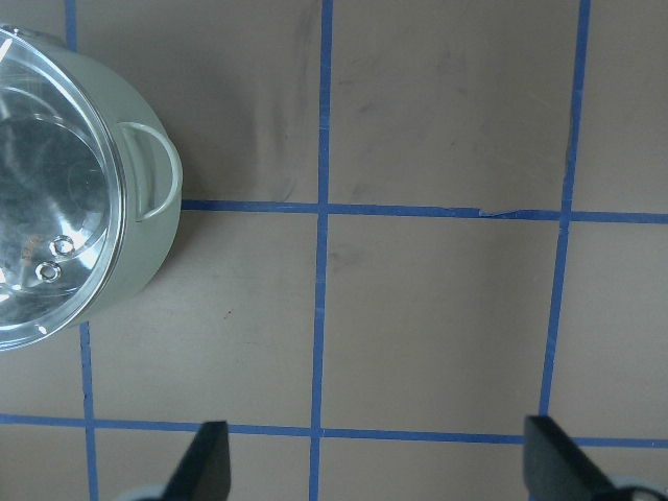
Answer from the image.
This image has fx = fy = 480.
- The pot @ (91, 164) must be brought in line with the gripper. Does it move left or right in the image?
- right
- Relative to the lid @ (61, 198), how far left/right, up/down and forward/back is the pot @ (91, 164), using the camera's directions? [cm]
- right by 3 cm; up by 3 cm; back by 0 cm
